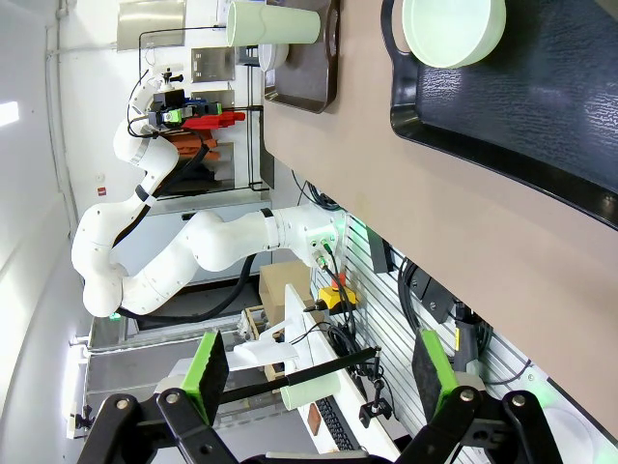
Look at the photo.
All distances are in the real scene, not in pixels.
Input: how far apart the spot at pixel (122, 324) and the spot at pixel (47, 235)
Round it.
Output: 137cm
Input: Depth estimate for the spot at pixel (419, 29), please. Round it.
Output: 27cm
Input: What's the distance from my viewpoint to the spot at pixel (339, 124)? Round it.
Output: 57cm
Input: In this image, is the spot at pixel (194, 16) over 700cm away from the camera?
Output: no
